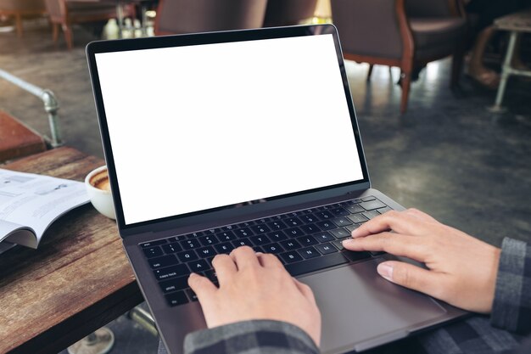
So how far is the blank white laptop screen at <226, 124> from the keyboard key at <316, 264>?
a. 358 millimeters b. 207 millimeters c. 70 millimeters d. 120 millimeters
b
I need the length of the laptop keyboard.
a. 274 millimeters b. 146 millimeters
a
